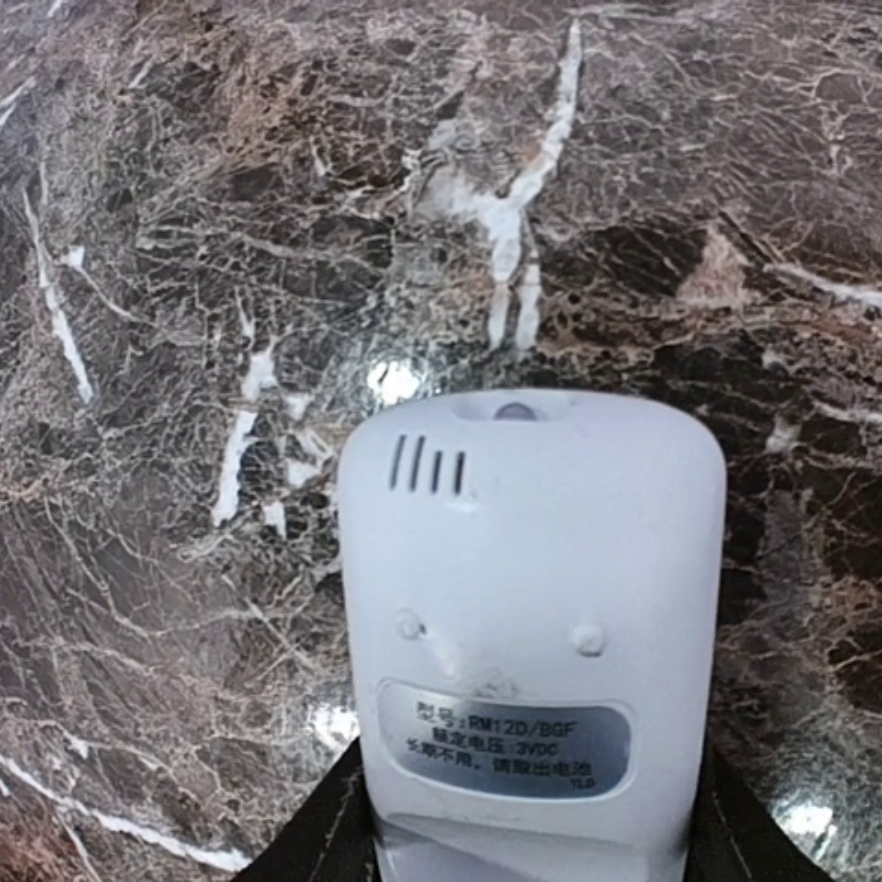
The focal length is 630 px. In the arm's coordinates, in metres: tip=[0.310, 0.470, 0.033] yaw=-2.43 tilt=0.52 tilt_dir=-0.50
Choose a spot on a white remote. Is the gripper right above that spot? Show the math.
White remote: pixel (531, 533)
Where the gripper would land: (526, 761)
Offset right in the image ≈ 0.007 m
Offset up in the image ≈ 0.042 m
Image right, in the arm's axes = (cos(yaw), sin(yaw)) = (cos(-2.43), sin(-2.43)) = (-0.757, -0.653)
Image up, in the arm's axes = (-sin(yaw), cos(yaw)) = (0.653, -0.757)
Move = offset right · image right + offset up · image up = 0.007 · (-0.757, -0.653) + 0.042 · (0.653, -0.757) = (0.022, -0.036) m
Target = tip + move = (0.310, 0.470) + (0.022, -0.036) = (0.332, 0.434) m
Distance to move = √(0.022² + (-0.036)²) = 0.042 m
Lined up (within 0.02 m)? 0.042 ≥ 0.02, so no
